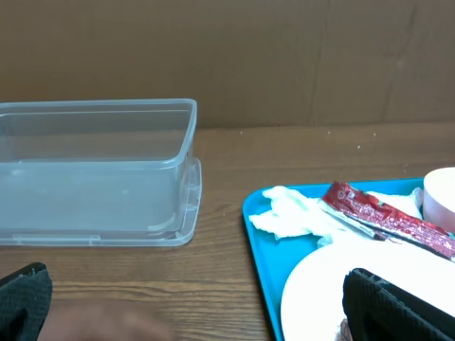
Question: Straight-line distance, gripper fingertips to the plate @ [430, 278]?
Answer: 26.9 cm

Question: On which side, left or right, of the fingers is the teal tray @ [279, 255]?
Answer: right

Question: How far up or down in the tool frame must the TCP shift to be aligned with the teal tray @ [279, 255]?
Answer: down by 14.3 cm

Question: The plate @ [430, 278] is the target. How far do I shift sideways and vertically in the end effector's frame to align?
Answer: right by 20.1 cm, down by 12.7 cm

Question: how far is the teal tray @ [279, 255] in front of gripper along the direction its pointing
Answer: 17.4 cm

